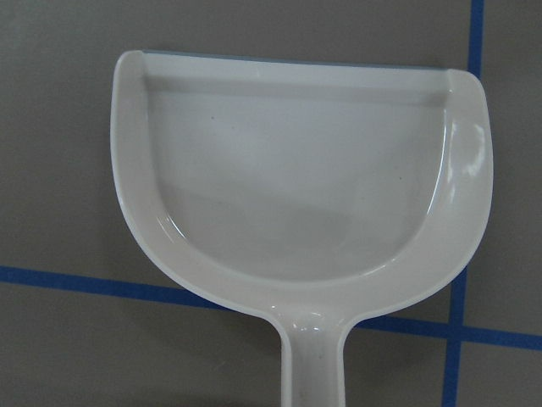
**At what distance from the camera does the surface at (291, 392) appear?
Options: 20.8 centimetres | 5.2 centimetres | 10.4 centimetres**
20.8 centimetres

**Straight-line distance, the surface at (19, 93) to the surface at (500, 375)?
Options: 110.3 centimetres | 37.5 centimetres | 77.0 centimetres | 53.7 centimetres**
37.5 centimetres

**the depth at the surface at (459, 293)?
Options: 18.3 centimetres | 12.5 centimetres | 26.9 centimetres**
26.9 centimetres

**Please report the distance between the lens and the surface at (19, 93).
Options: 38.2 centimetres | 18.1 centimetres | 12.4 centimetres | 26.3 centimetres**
26.3 centimetres

